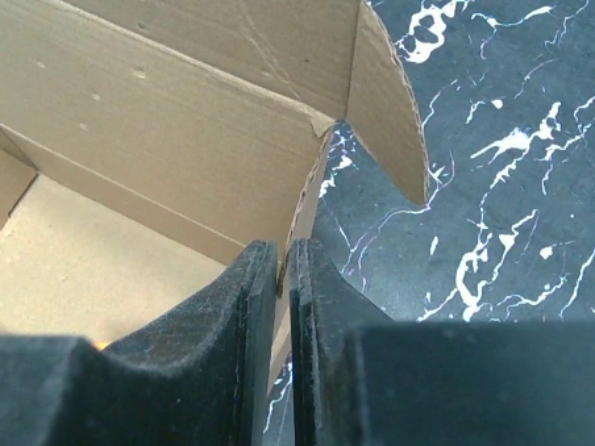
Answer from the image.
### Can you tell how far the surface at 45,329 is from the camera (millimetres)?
~277 millimetres.

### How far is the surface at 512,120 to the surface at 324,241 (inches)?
~5.2 inches.

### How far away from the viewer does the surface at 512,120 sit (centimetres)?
~29.5 centimetres.

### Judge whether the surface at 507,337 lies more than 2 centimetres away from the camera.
Yes.

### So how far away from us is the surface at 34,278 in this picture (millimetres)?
~285 millimetres.

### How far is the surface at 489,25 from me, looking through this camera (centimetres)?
~31.3 centimetres.

